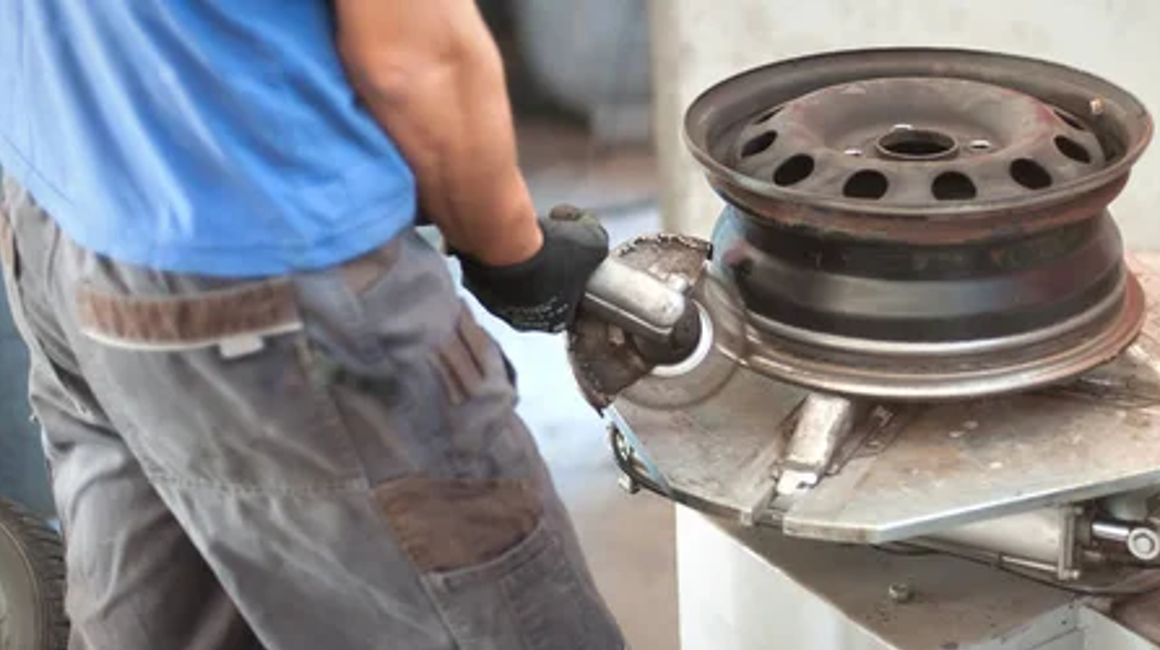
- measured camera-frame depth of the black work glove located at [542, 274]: 1.94 m.
